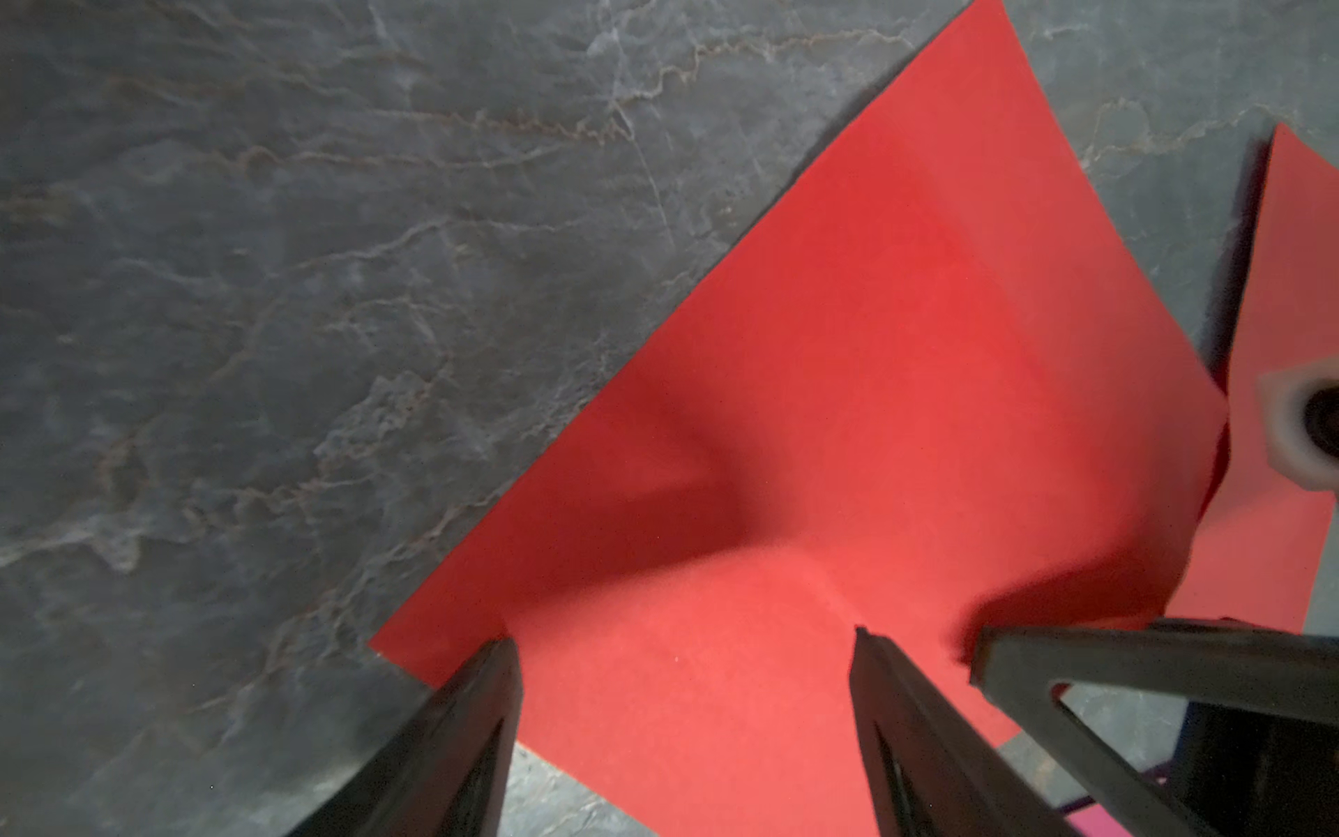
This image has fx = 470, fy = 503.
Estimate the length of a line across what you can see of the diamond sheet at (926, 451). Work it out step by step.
Physical size ≈ 21.8 cm
Edge pixels: (605, 797), (1121, 243)
Size in the image = sqrt((1121 - 605)^2 + (797 - 243)^2) = 757 px
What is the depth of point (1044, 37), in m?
0.134
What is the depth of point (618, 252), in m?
0.097
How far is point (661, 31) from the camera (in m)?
0.095
